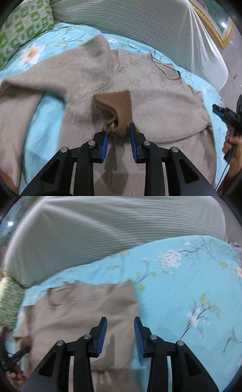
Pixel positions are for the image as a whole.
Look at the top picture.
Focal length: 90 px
**What's the distance to the beige knit sweater at pixel x=159, y=102 from the camera position in cm? Return JSON.**
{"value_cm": 19.8}

**Determine whether the spot at pixel x=155, y=64 or the spot at pixel x=72, y=121 is closer to the camera. Return JSON.**
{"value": "spot at pixel x=72, y=121"}

**Which one is closer up, the blue floral bedsheet at pixel x=50, y=108 or the spot at pixel x=196, y=136? Return JSON.**
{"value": "blue floral bedsheet at pixel x=50, y=108"}

**Say the depth of the brown ribbed cuff at pixel x=119, y=105. I need it in cm. Return JSON.**
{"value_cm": 13.0}

